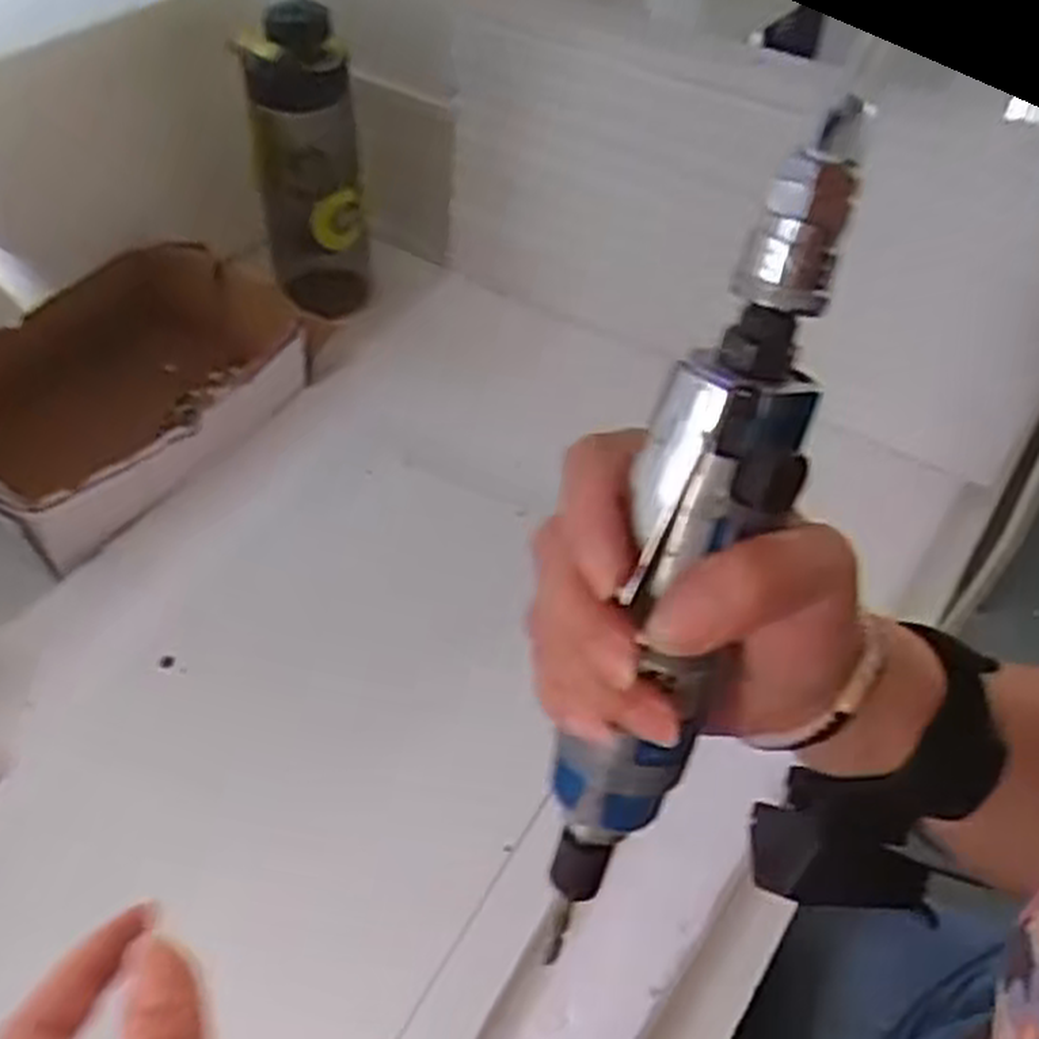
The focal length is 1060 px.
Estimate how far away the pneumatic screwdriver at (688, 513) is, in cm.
28.6
